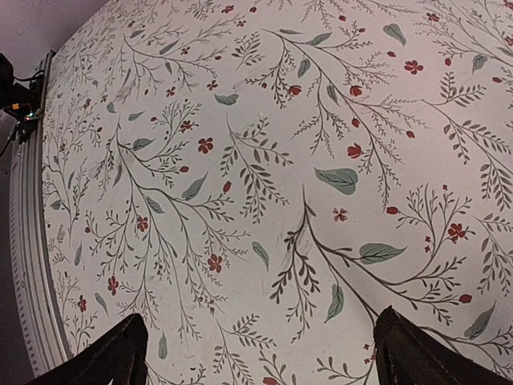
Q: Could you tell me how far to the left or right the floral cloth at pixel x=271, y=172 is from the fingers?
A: right: 1.0 centimetres
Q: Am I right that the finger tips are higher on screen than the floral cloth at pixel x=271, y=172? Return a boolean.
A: false
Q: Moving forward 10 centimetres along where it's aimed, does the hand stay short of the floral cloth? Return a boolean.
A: true
